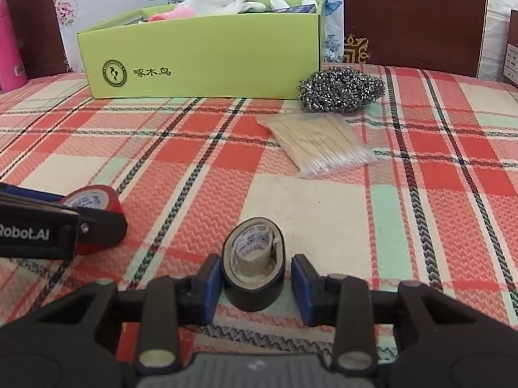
Operator: Is the black tape roll more than 1 cm wide, edge to edge? (yes/no)
Robot: yes
Operator: depth from camera for the black tape roll
Report lengths in cm. No need to be exact.
Robot: roughly 14 cm
Operator: What's the z-distance of the pink bottle from the camera in cm? No need to be exact.
Robot: roughly 48 cm
Operator: What length does the black tape roll have in cm? No need to be exact.
Robot: roughly 4 cm
